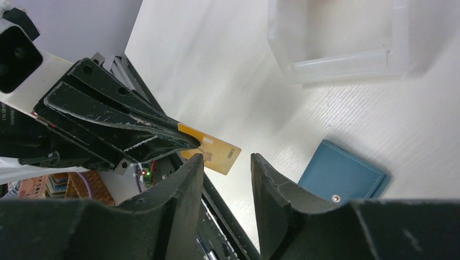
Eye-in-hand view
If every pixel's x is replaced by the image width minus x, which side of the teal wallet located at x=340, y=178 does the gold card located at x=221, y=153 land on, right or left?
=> Right
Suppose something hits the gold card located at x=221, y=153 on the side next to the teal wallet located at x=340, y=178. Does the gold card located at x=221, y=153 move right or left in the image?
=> Left
